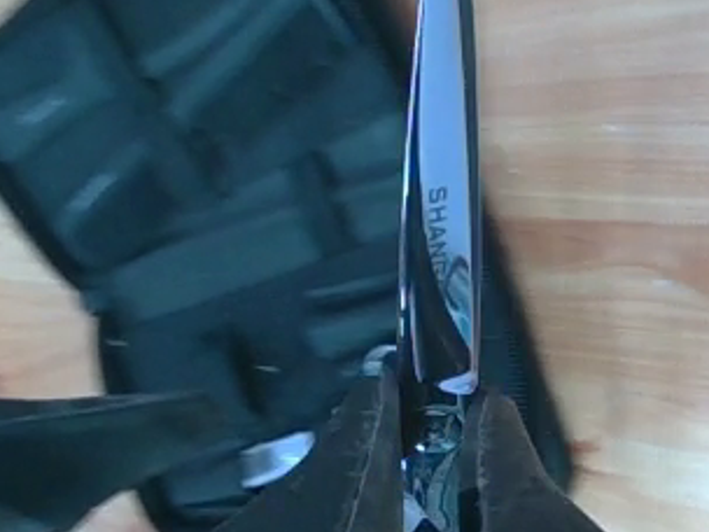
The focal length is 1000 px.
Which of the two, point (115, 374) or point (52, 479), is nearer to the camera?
point (52, 479)

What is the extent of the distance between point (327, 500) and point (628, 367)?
0.585 feet

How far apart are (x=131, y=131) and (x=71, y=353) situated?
0.508 ft

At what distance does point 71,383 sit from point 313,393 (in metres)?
0.18

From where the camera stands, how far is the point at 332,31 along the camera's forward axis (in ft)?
0.91

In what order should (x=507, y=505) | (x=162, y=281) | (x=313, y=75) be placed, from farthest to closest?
(x=162, y=281) > (x=313, y=75) > (x=507, y=505)

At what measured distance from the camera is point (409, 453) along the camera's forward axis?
143mm

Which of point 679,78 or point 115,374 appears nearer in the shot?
point 679,78

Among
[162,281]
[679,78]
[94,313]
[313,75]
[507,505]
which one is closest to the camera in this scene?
[507,505]

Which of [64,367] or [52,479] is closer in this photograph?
[52,479]

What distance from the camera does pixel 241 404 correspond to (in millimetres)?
372

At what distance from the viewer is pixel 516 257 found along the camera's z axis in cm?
27.7

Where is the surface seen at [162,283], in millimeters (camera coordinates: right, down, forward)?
(-71, 7, 388)

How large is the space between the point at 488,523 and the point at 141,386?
349 mm

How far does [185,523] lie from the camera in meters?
0.42

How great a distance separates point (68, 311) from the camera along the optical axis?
463 mm

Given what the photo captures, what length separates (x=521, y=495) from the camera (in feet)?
0.32

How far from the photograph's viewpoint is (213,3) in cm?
30.1

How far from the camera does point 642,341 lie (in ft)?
0.84

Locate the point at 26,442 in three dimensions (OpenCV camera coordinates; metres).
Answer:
(-0.077, 0.042, 0.248)

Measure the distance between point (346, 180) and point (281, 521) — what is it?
21.8 cm

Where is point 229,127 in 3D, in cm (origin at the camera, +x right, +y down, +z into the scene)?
(-3.8, -4.4, 32.4)

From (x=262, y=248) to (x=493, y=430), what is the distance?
229 millimetres
